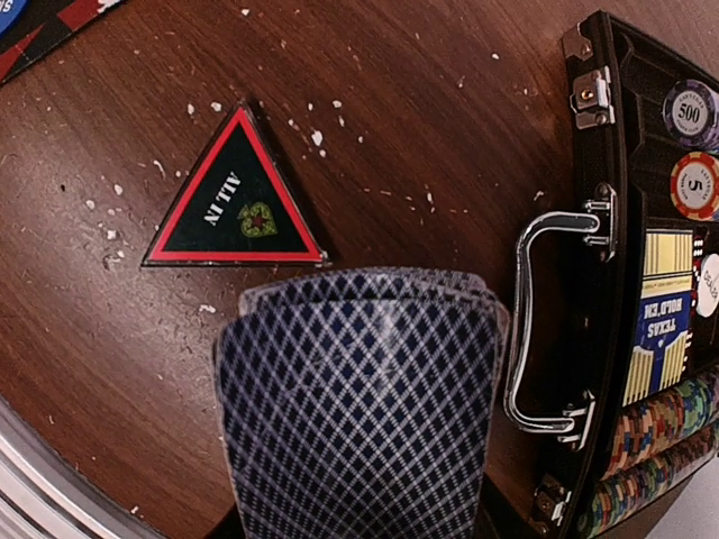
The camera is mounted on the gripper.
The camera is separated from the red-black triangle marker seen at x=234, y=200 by 0.122 metres.
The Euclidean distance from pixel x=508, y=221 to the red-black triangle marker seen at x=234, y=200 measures 0.113 metres.
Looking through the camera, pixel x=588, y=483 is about 0.152 metres away.
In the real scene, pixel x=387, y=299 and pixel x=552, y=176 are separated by 0.139 metres, point to point.
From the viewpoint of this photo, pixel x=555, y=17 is 0.153 metres away.
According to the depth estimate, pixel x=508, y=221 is 0.158 metres from the camera.
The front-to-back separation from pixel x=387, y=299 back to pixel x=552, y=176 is 0.099 metres.
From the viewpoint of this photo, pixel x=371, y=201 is 0.143 metres away.
